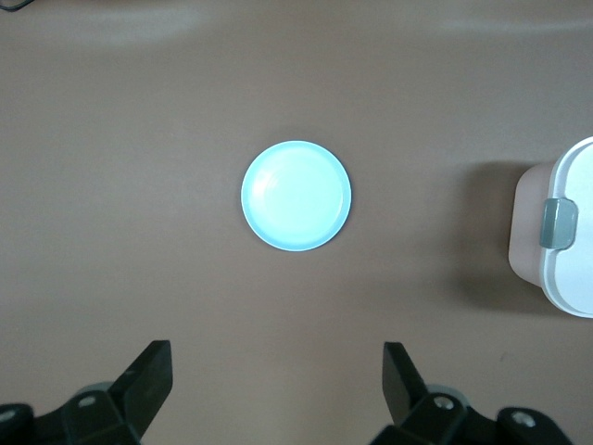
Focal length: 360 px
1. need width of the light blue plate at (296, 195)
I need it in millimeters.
~187 mm.
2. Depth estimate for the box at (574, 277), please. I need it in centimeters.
~46.3 cm.
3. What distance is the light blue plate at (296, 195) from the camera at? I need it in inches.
~24.3 in.
